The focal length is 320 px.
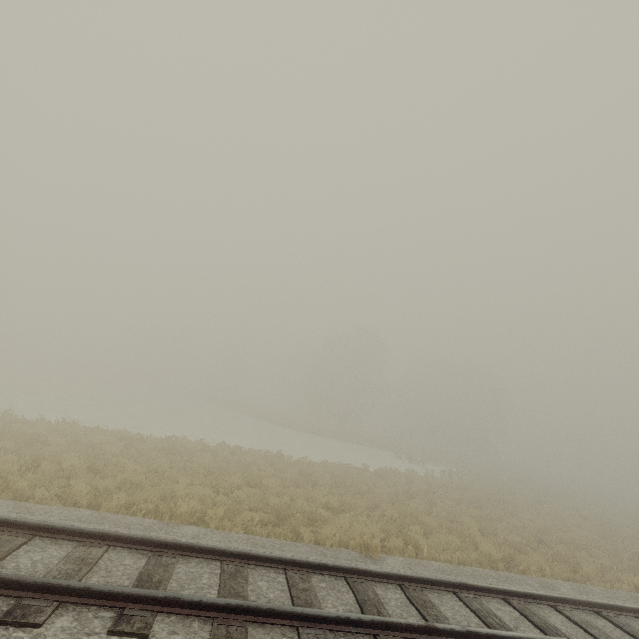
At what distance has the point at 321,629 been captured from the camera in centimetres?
471

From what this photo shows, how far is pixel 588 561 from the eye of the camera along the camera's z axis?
11219 millimetres

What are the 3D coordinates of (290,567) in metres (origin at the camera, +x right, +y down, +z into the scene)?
(-0.57, 4.80, 6.18)

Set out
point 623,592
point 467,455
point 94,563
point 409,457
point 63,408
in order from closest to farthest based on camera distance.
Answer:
1. point 94,563
2. point 623,592
3. point 63,408
4. point 409,457
5. point 467,455

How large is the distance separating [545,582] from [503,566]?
44.9 inches

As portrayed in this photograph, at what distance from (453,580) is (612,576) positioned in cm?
898

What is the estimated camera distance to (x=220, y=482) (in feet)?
36.8

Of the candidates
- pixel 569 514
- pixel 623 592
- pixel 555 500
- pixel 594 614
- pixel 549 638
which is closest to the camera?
pixel 549 638

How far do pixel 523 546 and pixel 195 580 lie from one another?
39.7 ft

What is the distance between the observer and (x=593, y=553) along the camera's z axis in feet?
42.5

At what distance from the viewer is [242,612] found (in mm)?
4605

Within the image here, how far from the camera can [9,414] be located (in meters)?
13.6

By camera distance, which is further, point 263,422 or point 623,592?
point 263,422

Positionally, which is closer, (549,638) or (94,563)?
(94,563)

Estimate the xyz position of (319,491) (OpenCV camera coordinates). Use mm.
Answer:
(21, 7298, 13539)

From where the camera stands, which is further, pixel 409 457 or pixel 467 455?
pixel 467 455

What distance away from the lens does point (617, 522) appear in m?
22.5

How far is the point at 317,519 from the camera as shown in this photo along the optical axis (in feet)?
34.2

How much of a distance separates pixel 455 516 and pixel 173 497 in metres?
11.4

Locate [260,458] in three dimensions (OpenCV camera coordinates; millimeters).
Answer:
(-3225, 7561, 17344)
